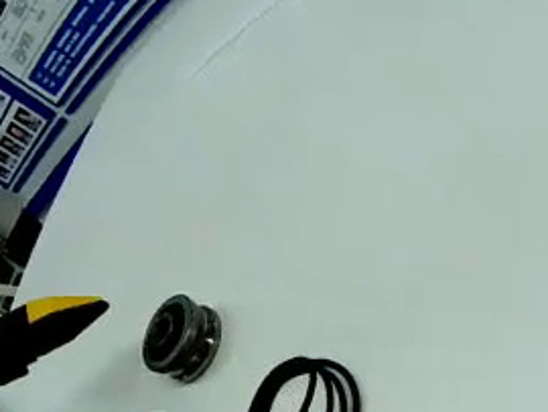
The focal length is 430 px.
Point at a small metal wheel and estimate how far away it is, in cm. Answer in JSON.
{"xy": [183, 335], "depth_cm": 19.3}
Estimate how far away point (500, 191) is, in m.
0.13
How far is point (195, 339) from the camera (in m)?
0.20
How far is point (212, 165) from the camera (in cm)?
31.7
